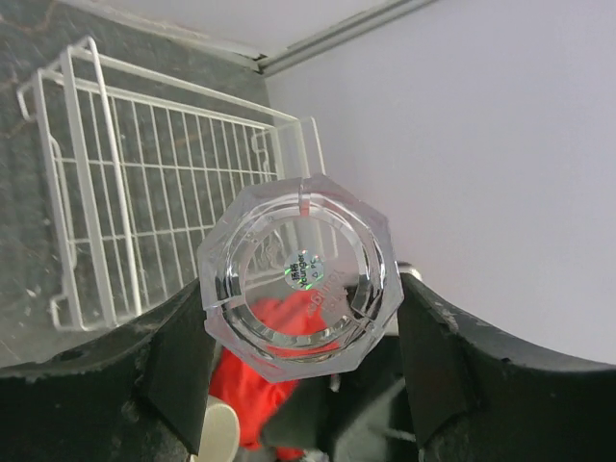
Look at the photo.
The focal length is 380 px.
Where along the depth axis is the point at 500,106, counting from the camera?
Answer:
About 25.6 in.
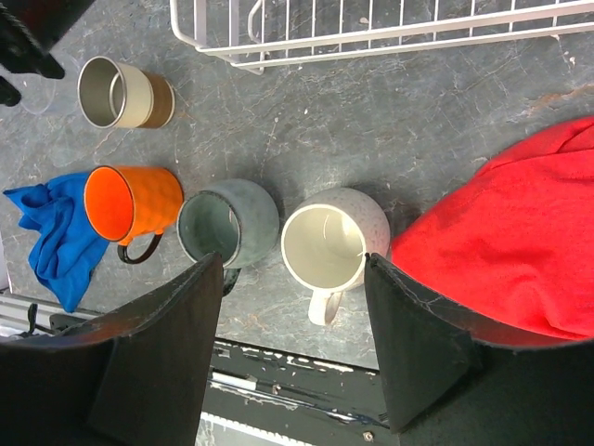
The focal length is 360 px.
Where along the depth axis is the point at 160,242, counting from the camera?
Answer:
About 20.1 in.
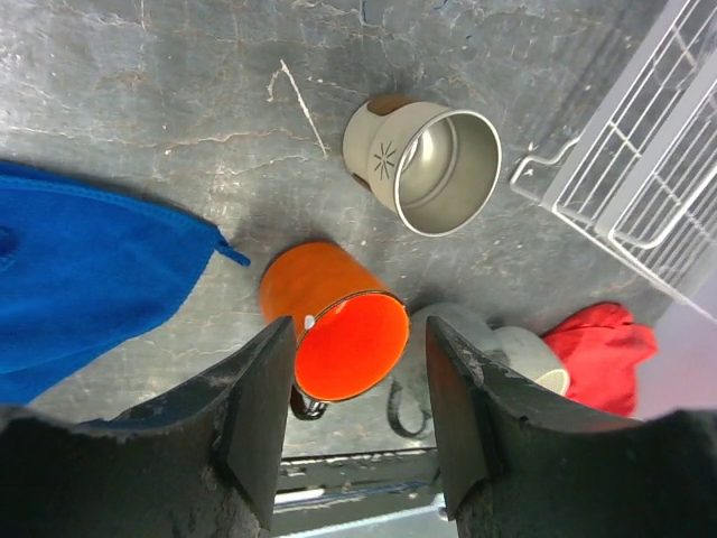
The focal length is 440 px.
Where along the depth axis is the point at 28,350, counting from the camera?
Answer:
About 10.1 in.
